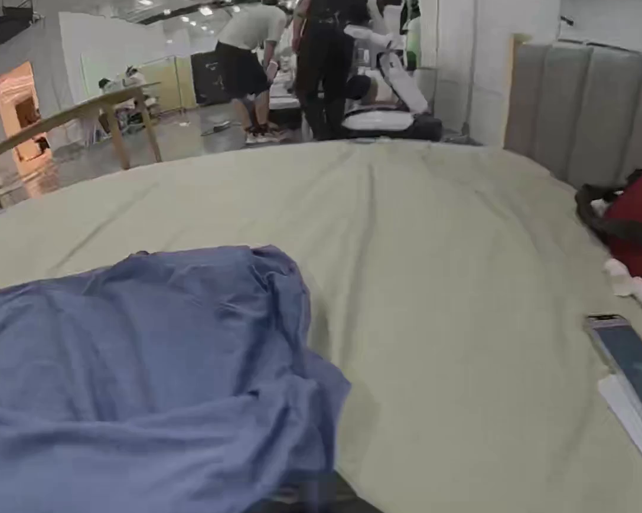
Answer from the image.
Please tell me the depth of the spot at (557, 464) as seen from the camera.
6.1 in.
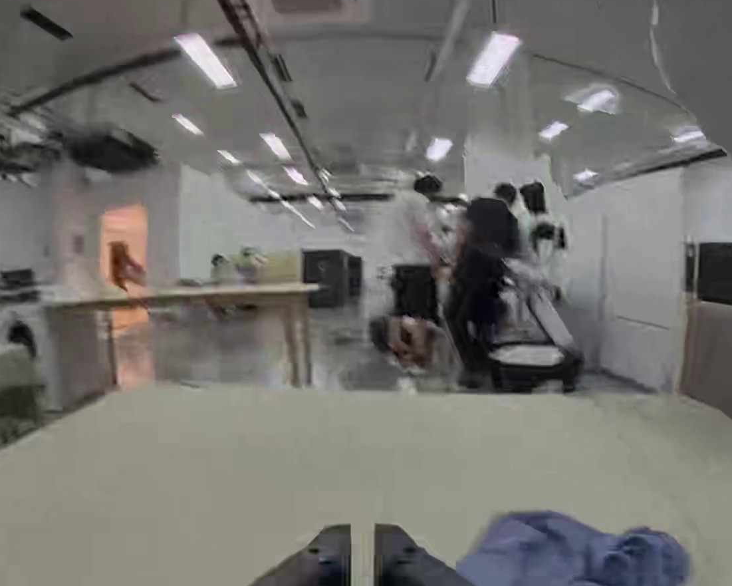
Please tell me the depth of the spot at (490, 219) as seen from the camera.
101.5 in.
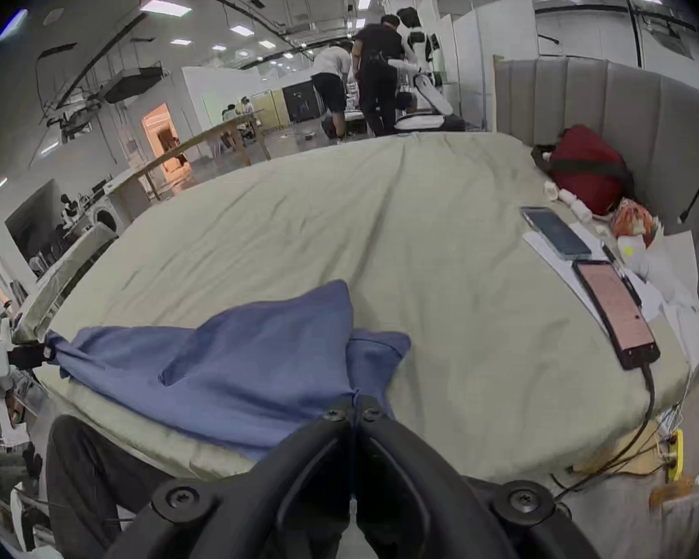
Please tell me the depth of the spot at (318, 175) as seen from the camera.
25.9 in.
